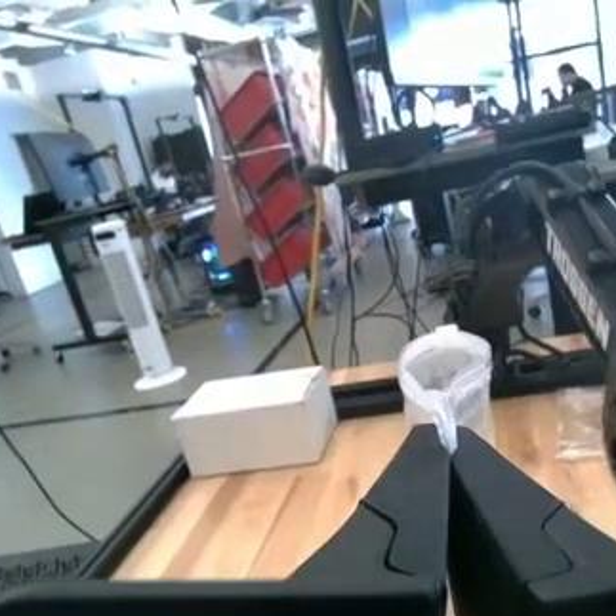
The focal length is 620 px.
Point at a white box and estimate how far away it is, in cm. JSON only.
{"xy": [254, 422], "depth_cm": 68.1}
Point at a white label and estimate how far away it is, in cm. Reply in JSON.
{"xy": [567, 267], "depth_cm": 32.9}
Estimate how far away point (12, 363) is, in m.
4.482
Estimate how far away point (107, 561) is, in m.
0.575
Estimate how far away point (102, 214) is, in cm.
378.1
